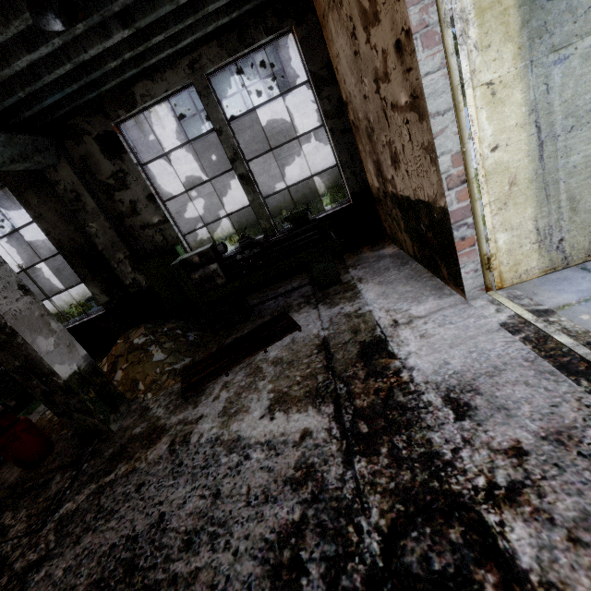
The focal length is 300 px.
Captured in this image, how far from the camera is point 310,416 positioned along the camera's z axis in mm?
3066

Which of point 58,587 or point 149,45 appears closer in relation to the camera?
point 58,587

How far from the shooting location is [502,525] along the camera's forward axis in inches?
68.9

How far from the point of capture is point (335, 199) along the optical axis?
12.6 metres

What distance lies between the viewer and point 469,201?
10.3 ft

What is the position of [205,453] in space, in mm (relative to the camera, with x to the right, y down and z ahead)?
(-980, 1723, 3215)

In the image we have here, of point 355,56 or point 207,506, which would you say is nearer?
point 207,506

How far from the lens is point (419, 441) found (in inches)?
93.5

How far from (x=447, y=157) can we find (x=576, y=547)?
304 centimetres

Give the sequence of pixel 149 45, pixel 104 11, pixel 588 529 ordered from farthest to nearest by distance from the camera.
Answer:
pixel 149 45
pixel 104 11
pixel 588 529

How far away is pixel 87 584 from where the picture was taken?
2490 mm

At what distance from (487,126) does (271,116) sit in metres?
13.7

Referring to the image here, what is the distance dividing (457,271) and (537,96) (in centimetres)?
177

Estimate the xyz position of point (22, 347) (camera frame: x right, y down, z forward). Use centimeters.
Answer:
(-340, 65, 368)

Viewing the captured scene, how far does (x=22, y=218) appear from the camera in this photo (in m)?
15.7

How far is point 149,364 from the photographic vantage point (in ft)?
17.3

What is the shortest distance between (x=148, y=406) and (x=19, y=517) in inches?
68.3

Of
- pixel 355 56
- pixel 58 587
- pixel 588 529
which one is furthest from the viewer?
pixel 355 56

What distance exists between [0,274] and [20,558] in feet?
10.3

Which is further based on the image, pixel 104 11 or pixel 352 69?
pixel 352 69

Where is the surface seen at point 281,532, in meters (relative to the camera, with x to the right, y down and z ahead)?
(-0.11, 1.78, 2.22)

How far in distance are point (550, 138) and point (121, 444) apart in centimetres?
604

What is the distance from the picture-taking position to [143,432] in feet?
13.2
